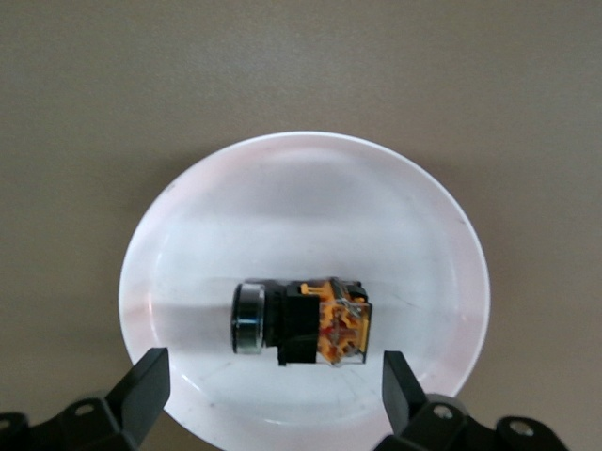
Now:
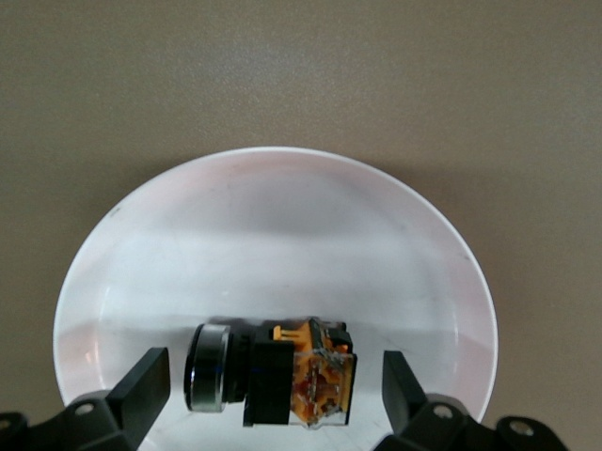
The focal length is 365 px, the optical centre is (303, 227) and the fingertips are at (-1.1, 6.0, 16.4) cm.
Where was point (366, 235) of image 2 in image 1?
[378, 206]
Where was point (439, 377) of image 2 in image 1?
[440, 327]
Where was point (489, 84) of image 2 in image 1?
[481, 74]
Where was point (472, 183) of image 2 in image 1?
[469, 161]
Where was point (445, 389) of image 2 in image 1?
[446, 337]
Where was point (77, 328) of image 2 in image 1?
[136, 289]
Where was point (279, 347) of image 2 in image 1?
[307, 300]
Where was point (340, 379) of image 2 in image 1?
[359, 324]
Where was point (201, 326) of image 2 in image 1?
[240, 285]
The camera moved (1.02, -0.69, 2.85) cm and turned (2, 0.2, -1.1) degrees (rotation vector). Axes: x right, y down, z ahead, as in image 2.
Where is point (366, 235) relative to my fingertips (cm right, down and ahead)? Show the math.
Match in image 1: (378, 206)
Lens distortion: small
With the camera's turn undone = (378, 206) rotated by (-2, -0.2, 1.1) degrees = (377, 220)
Parallax in y = 220 - 235 = -15 px
Pixels from centre = 220 - 227 = -7 px
Depth = (focal length * move down - pixels from centre * move ahead) / parallax = (365 * (-0.69) - (-7) * 2.85) / (-15) = (-251.85 - (-19.95)) / (-15) = -231.9 / (-15) = 15.5 cm
Right of the camera = (x - centre x) * depth / focal length = (366 - 303) * 15.5 / 365 = 2.7 cm
Down from the camera = (y - centre y) * depth / focal length = (235 - 227) * 15.5 / 365 = 0.3 cm
Offset = (right, down, depth) - fingertips = (2.7, 0.3, 15.5) - (-1.1, 6.0, 16.4) = (3.8, -5.7, -0.9) cm
Would closing now pinch that exact spot? no
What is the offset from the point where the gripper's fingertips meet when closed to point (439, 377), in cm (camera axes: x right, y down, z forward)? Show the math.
Match in image 1: (440, 327)
Lens distortion: small
With the camera's turn undone = (440, 327) rotated by (-2, -0.2, 1.1) degrees = (438, 343)
Parallax in y = 343 - 377 = -34 px
Pixels from centre = 343 - 227 = 116 px
Depth = (focal length * move down - pixels from centre * move ahead) / parallax = (365 * (-0.69) - 116 * 2.85) / (-34) = (-251.85 - 330.6) / (-34) = -582.45 / (-34) = 17.1 cm
Right of the camera = (x - centre x) * depth / focal length = (439 - 303) * 17.1 / 365 = 6.4 cm
Down from the camera = (y - centre y) * depth / focal length = (377 - 227) * 17.1 / 365 = 7.0 cm
Offset = (right, down, depth) - fingertips = (6.4, 7.0, 17.1) - (-1.1, 6.0, 16.4) = (7.5, 1.0, 0.7) cm
Would closing now pinch that exact spot? no
